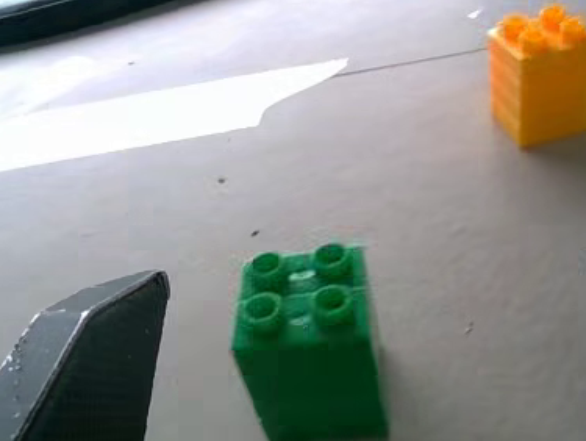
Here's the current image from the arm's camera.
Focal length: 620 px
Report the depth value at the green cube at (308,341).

0.127 metres

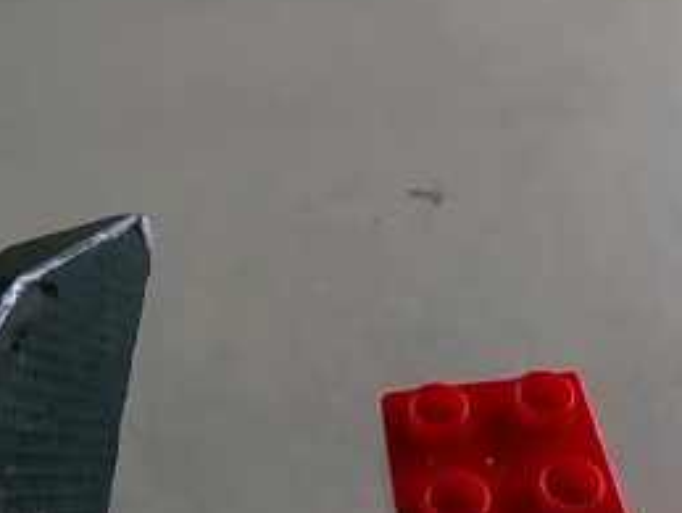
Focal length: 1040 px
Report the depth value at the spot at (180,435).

0.203 metres

